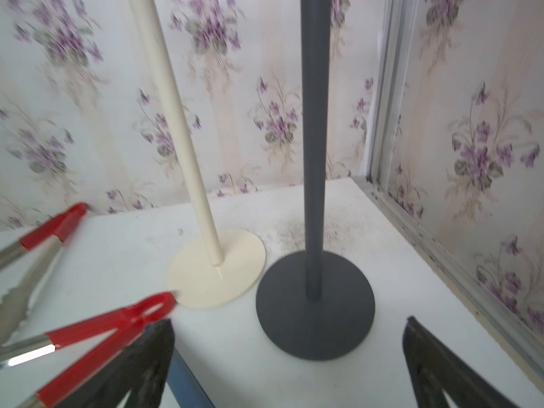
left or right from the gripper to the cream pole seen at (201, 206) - Left
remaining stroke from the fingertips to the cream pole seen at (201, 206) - 18.8 centimeters
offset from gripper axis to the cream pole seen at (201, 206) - 10.4 centimeters left / 4.2 centimeters down
